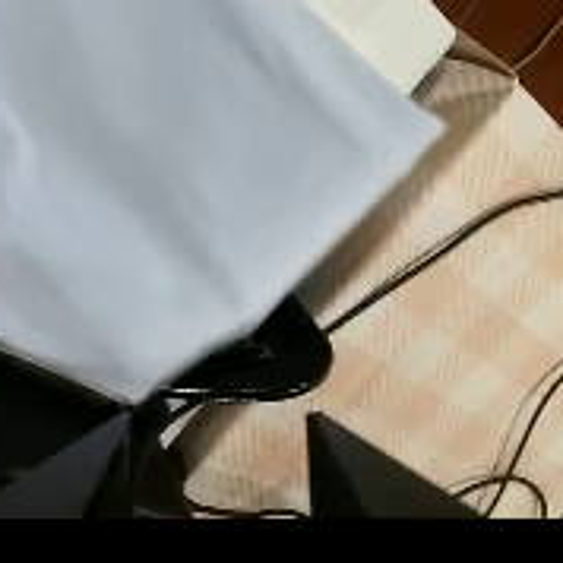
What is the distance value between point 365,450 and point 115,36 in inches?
8.90

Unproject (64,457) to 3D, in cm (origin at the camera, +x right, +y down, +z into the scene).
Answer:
(-4.7, 3.8, 15.4)

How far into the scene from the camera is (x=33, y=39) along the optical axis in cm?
30.1

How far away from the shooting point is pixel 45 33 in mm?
303

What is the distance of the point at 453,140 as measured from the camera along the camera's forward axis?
461mm

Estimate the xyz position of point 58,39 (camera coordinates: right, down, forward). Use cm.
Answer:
(-9.6, -10.4, 30.5)

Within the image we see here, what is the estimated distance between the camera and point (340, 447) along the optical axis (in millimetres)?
170

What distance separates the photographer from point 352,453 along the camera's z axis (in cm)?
16.6

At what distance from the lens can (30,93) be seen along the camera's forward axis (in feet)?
1.015

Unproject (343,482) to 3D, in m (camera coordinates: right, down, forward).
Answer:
(0.014, 0.045, 0.163)

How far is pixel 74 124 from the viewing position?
0.321 m

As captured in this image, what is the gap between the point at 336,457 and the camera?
0.547 feet

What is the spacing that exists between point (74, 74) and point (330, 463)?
8.67 inches

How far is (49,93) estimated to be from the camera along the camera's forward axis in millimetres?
312
